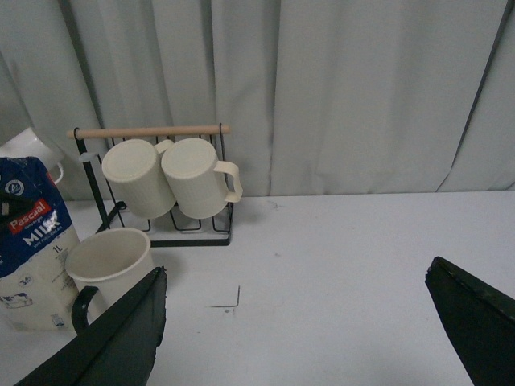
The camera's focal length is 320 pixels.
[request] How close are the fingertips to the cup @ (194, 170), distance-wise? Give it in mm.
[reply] 330
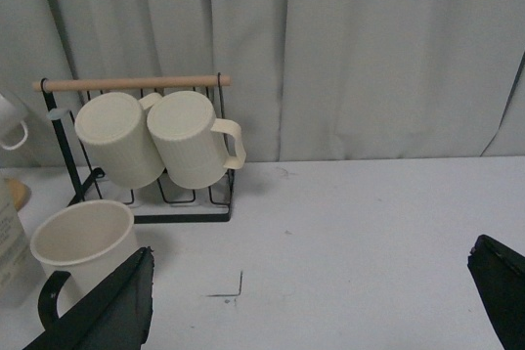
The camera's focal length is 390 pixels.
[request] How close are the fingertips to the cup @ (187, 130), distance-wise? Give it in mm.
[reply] 330
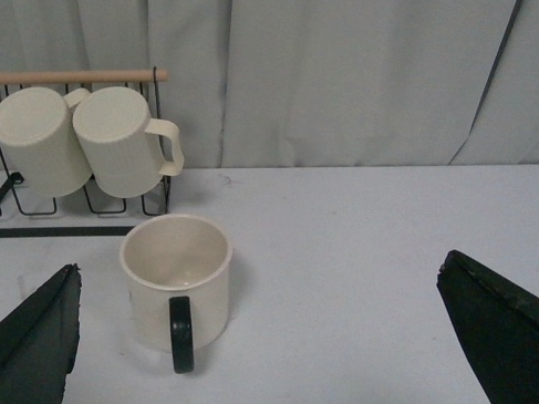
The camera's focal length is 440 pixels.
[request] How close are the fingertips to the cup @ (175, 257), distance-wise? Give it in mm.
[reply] 339
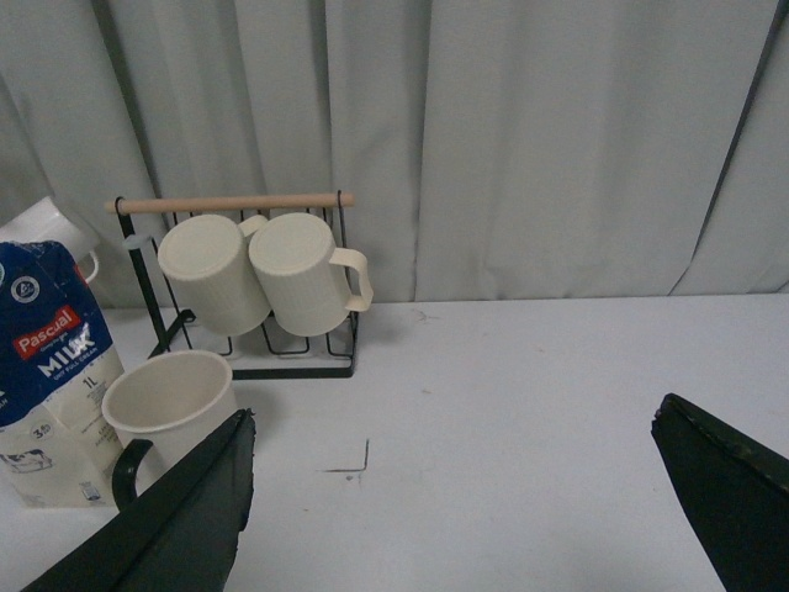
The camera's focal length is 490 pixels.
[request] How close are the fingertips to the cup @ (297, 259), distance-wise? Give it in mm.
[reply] 334
